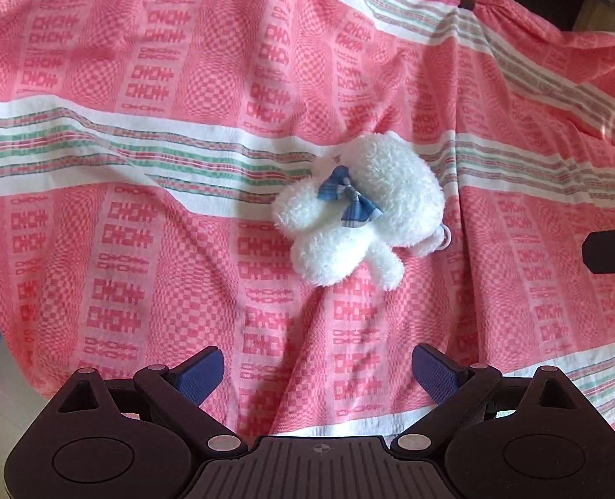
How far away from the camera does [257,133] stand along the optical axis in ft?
0.86

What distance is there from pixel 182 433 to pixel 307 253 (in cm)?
14.3

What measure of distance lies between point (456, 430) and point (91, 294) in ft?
0.67

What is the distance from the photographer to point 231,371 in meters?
0.19

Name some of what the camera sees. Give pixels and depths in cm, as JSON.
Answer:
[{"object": "white plush rabbit", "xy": [362, 220], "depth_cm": 19.9}]

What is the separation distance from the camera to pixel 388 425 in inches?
7.63

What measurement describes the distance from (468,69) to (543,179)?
18.2 centimetres

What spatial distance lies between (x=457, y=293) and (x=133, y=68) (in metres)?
0.33

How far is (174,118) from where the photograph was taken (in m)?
0.23

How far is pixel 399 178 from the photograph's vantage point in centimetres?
19.4

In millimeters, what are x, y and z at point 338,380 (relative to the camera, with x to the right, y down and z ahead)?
(20, 86, 201)

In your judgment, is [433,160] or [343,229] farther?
[433,160]

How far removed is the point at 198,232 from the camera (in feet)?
0.66

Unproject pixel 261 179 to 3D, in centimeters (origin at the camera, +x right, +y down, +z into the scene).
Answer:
(-3.7, -5.5, 25.0)

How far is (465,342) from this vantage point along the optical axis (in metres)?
0.22

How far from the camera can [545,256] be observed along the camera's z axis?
9.74 inches

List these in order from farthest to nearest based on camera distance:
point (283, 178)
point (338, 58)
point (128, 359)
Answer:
point (338, 58) > point (283, 178) > point (128, 359)
